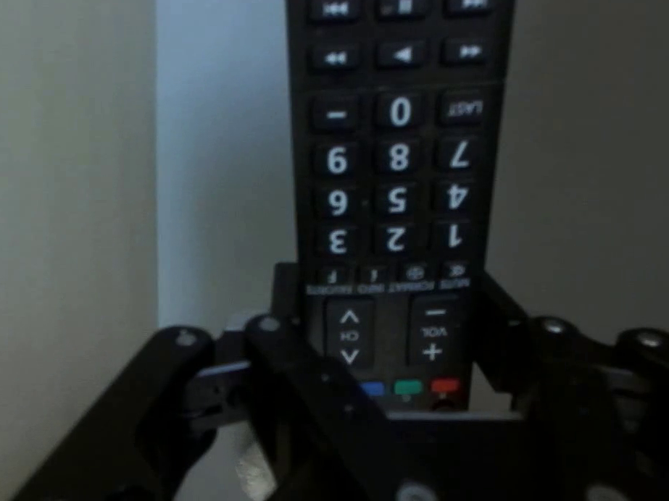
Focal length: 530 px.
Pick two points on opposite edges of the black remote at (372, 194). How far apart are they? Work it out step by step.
Actual span ~ 4.5 cm
Edges: (296, 194), (491, 194)
Span in pixels = 491 - 296 = 195 px
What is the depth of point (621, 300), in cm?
22.1
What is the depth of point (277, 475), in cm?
10.9
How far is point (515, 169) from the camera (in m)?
0.214
